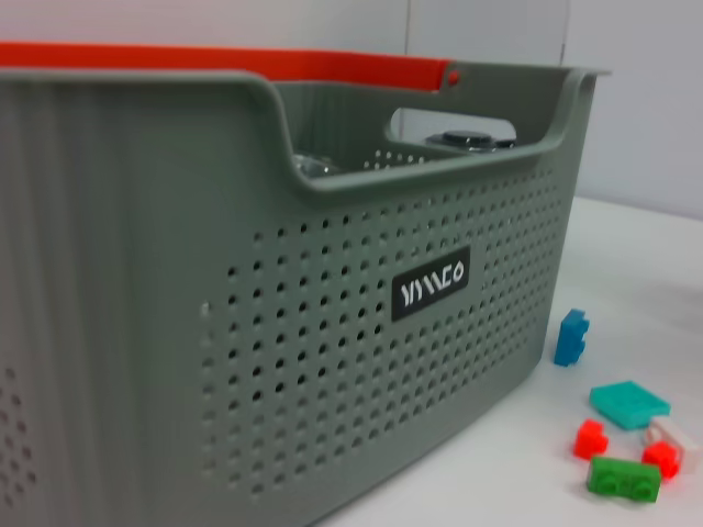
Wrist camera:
Operator: What's the end-to-end length of the blue block?
(1) 2.4 centimetres
(2) 4.0 centimetres
Robot: (2)
Operator: Any idea how wide the blue block is in cm?
Robot: 1.9 centimetres
Operator: Estimate depth: the blue block.
(1) 25.1 centimetres
(2) 80.8 centimetres
(3) 45.0 centimetres
Robot: (3)
